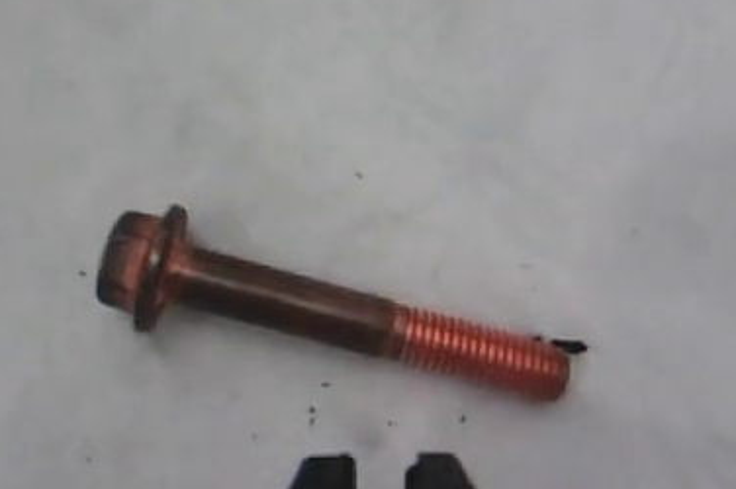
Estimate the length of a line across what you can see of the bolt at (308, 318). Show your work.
True span ≈ 7.4 cm
Edges: (105, 249), (552, 401)
Apparent span = √((552 − 105)² + (401 − 249)²) = 472 px
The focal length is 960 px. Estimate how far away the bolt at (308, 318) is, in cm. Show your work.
Depth = focal length × true span ÷ apparent span = 960 × 7.4 ÷ 472 = 15.1 cm
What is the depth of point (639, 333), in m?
0.159
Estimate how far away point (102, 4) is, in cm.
16.2
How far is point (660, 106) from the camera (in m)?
0.161
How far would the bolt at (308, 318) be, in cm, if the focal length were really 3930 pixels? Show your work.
Depth = focal length × true span ÷ apparent span = 3930 × 7.4 ÷ 472 = 61.6 cm
